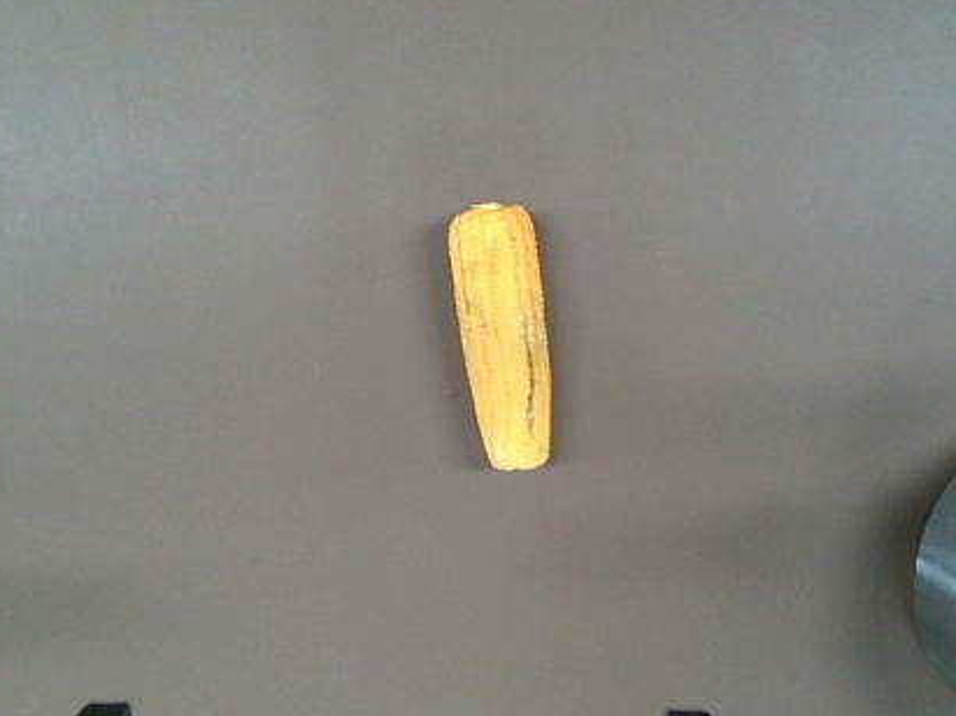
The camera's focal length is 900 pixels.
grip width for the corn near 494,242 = 5 cm
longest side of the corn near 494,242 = 15 cm
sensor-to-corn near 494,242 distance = 50 cm
